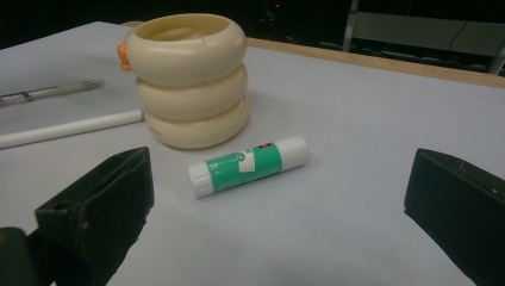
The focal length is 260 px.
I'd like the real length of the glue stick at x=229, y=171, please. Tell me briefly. Best guess, 0.095 m.
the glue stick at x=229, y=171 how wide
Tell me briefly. I'd estimate 0.023 m.
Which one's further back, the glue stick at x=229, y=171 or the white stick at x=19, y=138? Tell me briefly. The white stick, it's more distant.
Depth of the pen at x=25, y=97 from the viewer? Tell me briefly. Roughly 0.318 m.
